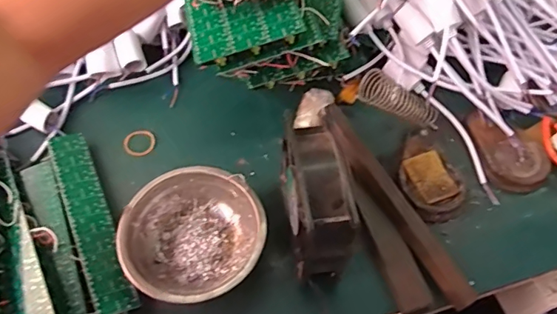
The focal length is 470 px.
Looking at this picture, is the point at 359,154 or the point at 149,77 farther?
the point at 149,77

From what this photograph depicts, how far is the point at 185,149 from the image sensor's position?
51.4cm

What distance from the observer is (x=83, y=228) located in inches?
17.47

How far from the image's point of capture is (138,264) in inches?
16.80

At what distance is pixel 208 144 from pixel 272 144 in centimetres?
7.0

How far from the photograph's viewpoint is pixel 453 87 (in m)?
0.535

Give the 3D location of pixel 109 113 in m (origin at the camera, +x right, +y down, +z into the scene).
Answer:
(-0.194, -0.050, 0.542)

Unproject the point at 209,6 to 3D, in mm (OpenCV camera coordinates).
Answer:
(-72, -159, 498)

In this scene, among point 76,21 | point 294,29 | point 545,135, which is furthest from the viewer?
point 545,135

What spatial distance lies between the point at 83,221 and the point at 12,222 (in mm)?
61

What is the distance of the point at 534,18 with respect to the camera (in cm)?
61.9

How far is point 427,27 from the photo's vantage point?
20.53 inches

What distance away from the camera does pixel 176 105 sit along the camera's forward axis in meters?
0.545

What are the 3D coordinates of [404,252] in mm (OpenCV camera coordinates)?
(122, 91, 451)

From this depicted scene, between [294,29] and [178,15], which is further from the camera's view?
[178,15]

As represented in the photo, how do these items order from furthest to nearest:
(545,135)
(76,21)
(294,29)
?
1. (545,135)
2. (294,29)
3. (76,21)

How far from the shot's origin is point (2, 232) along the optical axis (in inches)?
16.78

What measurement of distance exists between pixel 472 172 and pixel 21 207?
0.461 m

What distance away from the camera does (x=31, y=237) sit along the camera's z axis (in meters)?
0.429

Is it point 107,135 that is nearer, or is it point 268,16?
point 268,16

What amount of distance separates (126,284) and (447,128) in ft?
1.247

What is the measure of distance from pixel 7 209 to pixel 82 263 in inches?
3.54

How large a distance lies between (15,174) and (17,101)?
228 millimetres
